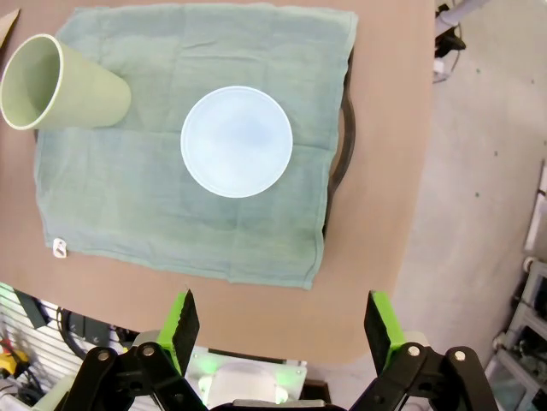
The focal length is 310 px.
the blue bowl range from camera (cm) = 30.6
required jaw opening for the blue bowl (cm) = 11.4
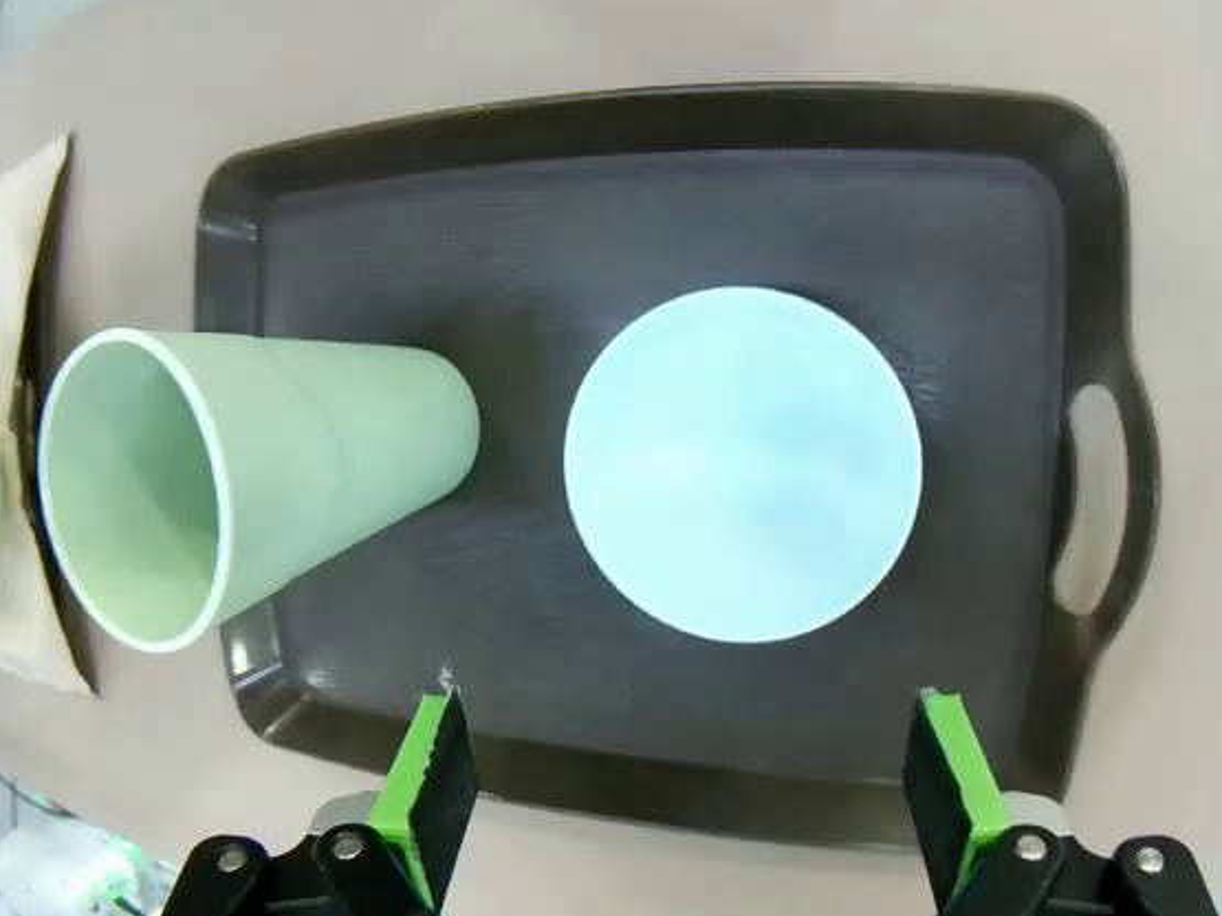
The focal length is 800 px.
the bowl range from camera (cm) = 25.7
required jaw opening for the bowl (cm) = 11.2
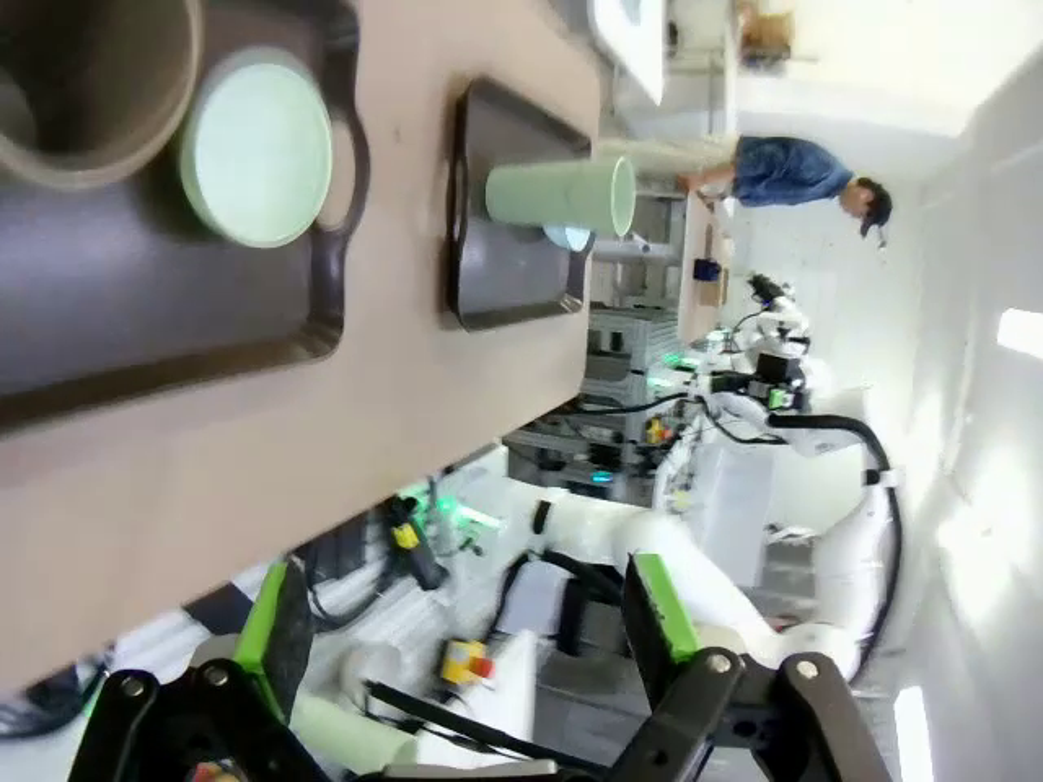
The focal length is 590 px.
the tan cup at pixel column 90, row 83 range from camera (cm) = 18.7
